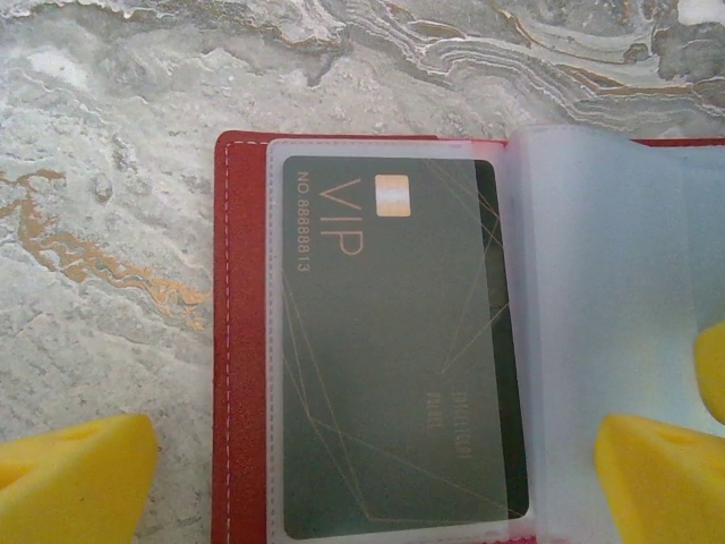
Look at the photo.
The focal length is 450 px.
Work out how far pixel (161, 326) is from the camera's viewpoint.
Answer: roughly 10.7cm
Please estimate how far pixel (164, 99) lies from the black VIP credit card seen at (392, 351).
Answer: roughly 9.1cm
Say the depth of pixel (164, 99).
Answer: roughly 12.0cm
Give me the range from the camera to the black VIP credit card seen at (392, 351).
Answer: roughly 10.7cm
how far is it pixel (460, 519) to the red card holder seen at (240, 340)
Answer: roughly 6.5cm
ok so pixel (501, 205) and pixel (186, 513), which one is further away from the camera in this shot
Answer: pixel (501, 205)
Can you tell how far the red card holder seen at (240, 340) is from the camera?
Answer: roughly 10.6cm
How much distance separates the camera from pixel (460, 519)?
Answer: roughly 10.1cm
